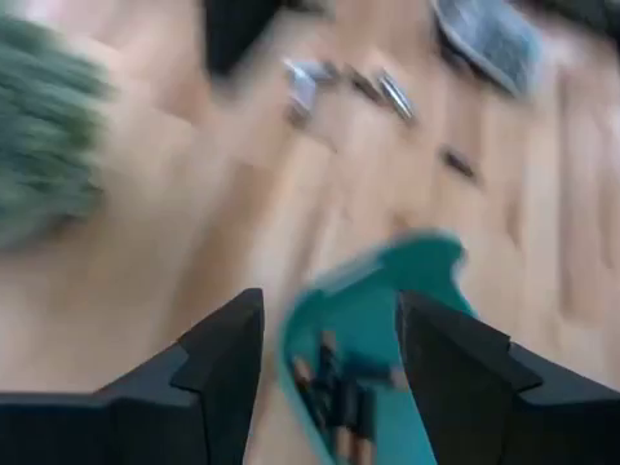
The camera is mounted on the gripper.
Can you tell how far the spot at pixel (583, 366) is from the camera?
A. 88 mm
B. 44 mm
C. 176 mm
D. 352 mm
D
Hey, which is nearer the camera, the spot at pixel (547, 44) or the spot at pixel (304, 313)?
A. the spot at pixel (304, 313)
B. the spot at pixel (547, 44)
A
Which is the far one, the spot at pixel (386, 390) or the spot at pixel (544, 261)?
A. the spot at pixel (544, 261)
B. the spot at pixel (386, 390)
A
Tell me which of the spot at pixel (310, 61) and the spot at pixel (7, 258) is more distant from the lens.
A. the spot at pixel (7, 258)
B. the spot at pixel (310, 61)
B
